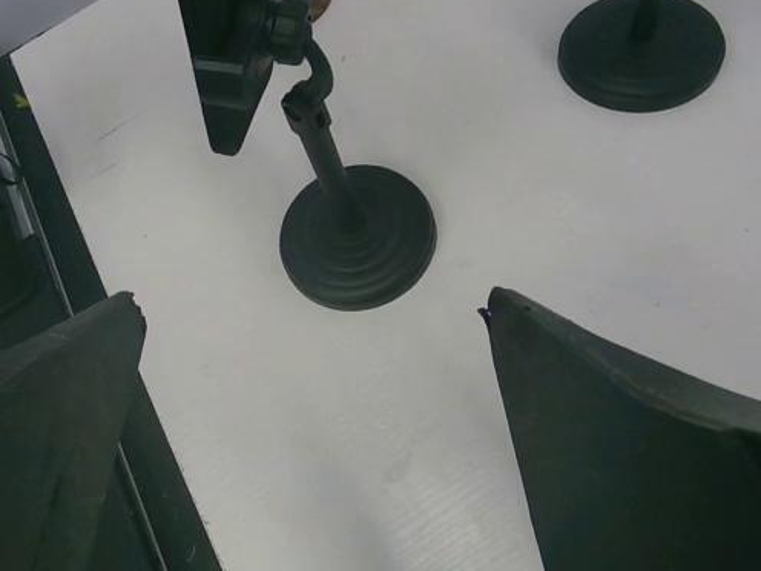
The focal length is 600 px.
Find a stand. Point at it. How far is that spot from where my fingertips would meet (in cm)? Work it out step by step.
Where the fingertips would meet: at (315, 306), depth ≈ 14.9 cm
Stand: at (642, 51), depth ≈ 43.1 cm
Forward = object depth - fingertip depth = 43.1 - 14.9 = 28.2 cm
Right of the fingertips ≈ 23.4 cm
Down from the fingertips ≈ -15.1 cm
Straight-line distance = √(forward² + right² + down²) = √(28.2² + 23.4² + (-15.1)²) = 39.6 cm
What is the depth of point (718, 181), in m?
0.385
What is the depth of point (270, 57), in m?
0.267
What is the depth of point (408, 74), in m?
0.501
